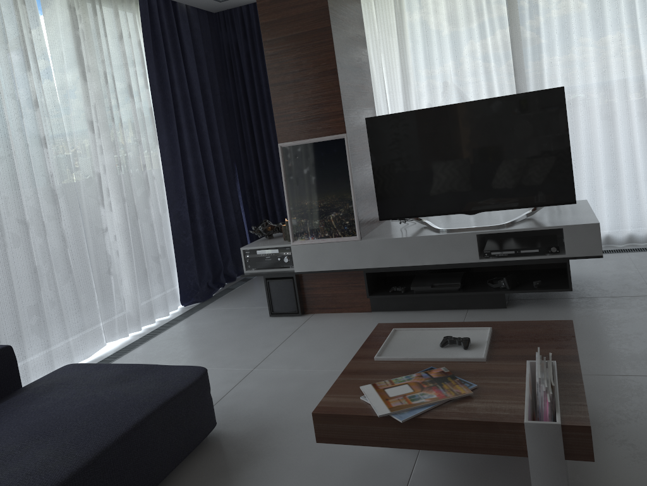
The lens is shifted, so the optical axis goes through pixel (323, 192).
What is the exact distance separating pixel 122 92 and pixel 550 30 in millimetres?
3373

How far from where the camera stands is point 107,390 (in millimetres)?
2255

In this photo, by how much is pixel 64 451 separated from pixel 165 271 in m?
2.70

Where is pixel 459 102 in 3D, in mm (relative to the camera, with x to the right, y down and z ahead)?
(1169, -783, 4815)

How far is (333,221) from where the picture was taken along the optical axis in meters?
3.72

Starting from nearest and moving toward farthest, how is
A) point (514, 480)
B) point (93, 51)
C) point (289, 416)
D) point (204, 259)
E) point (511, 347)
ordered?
point (514, 480) < point (511, 347) < point (289, 416) < point (93, 51) < point (204, 259)

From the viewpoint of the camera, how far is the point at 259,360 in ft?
10.5

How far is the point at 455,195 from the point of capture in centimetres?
359

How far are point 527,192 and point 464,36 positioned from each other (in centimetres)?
189

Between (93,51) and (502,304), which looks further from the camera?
(93,51)

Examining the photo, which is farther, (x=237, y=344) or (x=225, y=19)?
(x=225, y=19)

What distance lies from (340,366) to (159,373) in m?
0.96

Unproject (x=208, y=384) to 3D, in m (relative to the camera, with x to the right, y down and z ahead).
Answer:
(-0.49, 0.82, 2.39)

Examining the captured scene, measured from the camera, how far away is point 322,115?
3680 mm

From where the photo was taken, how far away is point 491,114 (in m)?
3.44

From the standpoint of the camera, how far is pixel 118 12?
13.7 ft

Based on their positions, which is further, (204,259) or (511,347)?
(204,259)

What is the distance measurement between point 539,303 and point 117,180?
297 cm

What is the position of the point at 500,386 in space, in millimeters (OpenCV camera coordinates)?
(556, 605, 1752)

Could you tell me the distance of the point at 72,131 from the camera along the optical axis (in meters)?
3.68

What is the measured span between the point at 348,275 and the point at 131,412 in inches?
77.2

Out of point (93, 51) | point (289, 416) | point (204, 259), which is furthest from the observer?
point (204, 259)

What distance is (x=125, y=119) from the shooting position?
4.20 m
